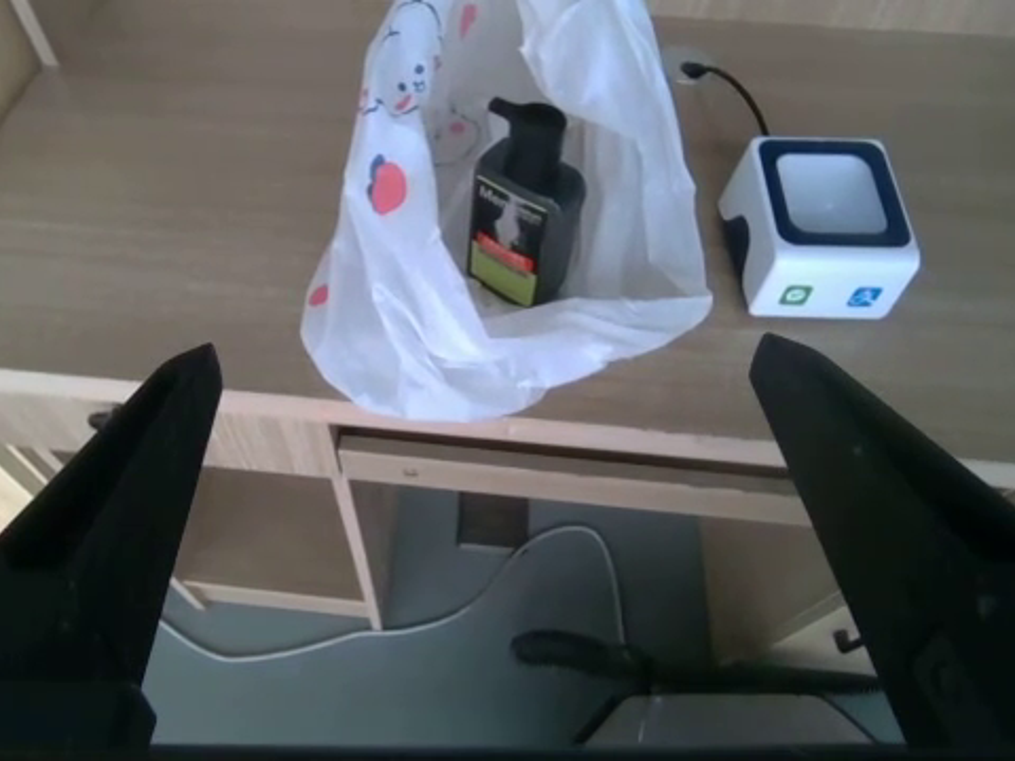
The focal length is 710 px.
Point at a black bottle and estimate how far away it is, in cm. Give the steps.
Position in the image: (529, 187)
Edges: (471, 192), (579, 213)
Size in pixels = √((579 − 471)² + (213 − 192)²) = 110 px
Real size ≈ 6.7 cm
Depth = focal length × real size / size in pixels = 710 × 6.7 / 110 = 43.2 cm
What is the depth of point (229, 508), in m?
1.047
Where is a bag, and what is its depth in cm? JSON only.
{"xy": [430, 351], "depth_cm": 37.2}
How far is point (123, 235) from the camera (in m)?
0.524
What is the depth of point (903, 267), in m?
0.446
